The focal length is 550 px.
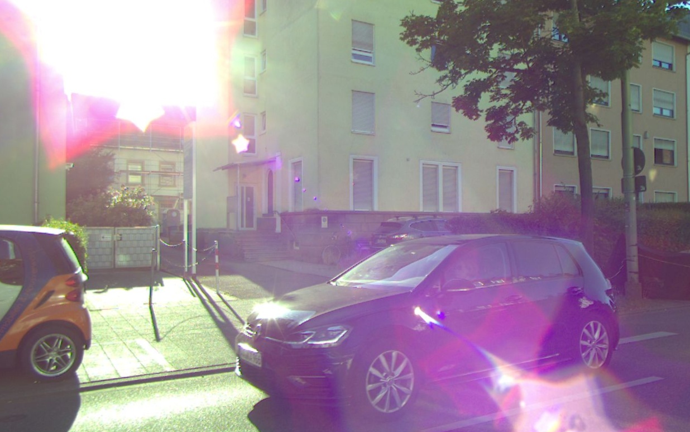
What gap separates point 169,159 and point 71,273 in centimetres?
4592

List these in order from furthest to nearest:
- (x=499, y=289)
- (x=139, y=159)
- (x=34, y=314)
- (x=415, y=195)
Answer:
1. (x=139, y=159)
2. (x=415, y=195)
3. (x=34, y=314)
4. (x=499, y=289)

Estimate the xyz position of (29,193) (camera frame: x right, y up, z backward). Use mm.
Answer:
(-9013, 616, -15475)

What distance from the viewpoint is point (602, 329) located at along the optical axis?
5.92 metres

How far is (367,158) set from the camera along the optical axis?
22.1 m

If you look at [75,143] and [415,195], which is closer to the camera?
[415,195]

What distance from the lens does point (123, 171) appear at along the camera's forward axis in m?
47.0

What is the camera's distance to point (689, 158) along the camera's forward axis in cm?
3437

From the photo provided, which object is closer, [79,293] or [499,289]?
[499,289]

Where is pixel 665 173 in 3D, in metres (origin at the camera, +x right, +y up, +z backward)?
(19.02, 2.43, -33.07)

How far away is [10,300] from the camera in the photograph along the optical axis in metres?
5.46

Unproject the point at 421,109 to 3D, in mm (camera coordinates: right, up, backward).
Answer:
(3185, 4313, -23308)

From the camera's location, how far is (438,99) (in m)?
23.9

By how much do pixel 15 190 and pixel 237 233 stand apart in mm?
9007

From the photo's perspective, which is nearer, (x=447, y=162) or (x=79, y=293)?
(x=79, y=293)

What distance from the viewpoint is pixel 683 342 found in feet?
23.9

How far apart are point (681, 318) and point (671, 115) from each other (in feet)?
96.0

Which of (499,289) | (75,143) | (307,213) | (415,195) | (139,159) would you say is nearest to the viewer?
(499,289)

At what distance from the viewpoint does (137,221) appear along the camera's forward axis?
1938 centimetres

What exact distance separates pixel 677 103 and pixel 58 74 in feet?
111

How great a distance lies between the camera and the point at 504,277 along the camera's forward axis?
5.68 m

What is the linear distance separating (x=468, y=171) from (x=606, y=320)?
19.1 metres

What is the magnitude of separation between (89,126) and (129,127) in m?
3.35
